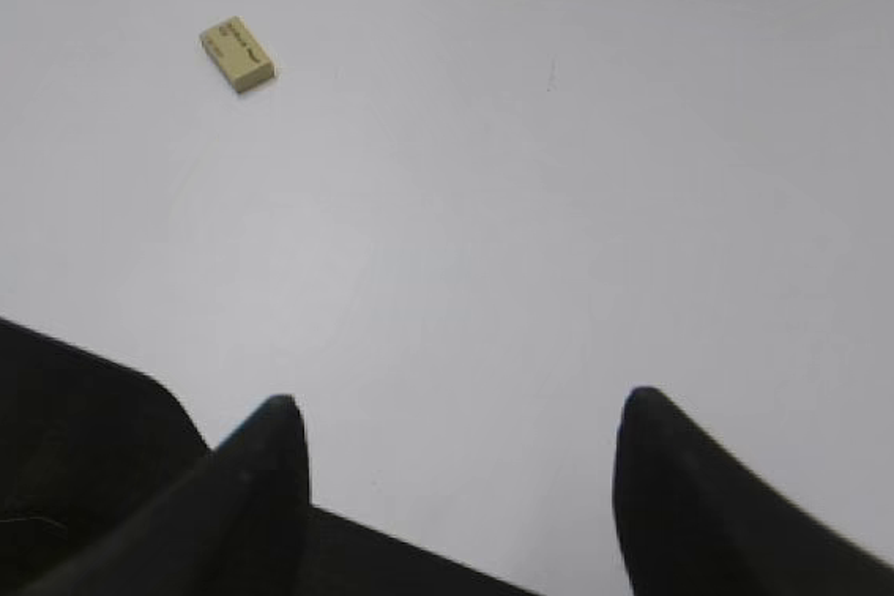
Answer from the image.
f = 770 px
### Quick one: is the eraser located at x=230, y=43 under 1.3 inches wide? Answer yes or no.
Yes.

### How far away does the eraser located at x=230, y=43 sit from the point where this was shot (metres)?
0.366

